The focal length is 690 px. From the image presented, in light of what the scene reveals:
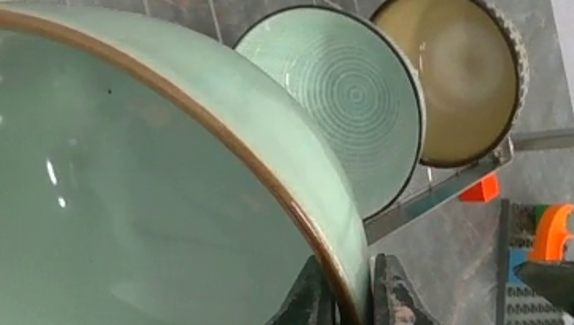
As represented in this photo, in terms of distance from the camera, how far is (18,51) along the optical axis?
6.07 inches

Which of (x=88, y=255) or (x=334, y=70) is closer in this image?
(x=88, y=255)

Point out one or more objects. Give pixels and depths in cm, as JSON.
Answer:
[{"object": "pale green bowl", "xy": [61, 209], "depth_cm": 18.6}]

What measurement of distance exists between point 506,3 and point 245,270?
56.2cm

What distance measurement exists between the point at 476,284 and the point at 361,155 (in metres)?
0.316

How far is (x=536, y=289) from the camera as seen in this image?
466 millimetres

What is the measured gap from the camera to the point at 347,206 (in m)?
0.133

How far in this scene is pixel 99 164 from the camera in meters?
0.182

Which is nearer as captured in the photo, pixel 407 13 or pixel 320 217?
pixel 320 217

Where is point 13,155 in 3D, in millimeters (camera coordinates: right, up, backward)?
(-66, 2, -176)

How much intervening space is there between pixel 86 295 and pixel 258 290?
48mm

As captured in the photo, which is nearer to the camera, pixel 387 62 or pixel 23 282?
pixel 23 282

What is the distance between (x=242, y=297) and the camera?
0.182 metres

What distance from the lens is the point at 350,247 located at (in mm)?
123

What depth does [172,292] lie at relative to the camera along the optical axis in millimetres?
189

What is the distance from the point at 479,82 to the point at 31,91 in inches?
11.78

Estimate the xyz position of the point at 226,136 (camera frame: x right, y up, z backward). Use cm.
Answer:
(-0.9, 0.4, -11.4)

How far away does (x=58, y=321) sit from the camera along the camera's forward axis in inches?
7.41
